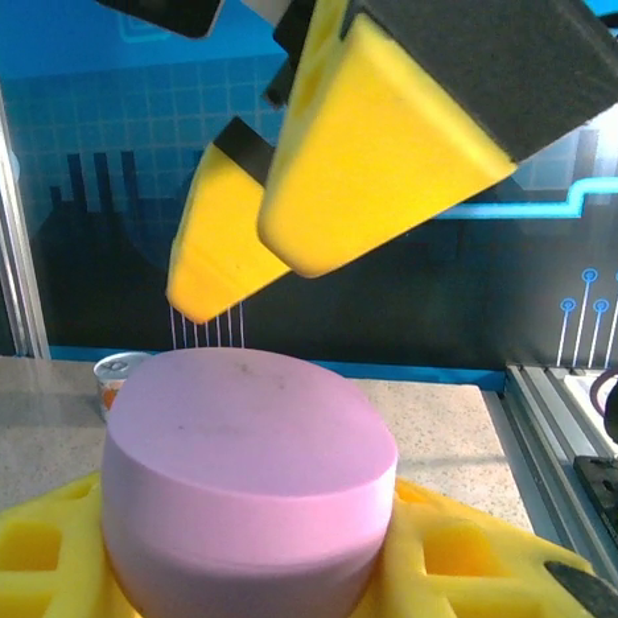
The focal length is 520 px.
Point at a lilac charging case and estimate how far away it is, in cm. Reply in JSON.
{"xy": [250, 468], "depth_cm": 5.6}
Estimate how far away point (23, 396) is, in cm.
68.0
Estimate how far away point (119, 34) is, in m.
0.671
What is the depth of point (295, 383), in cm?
8.1
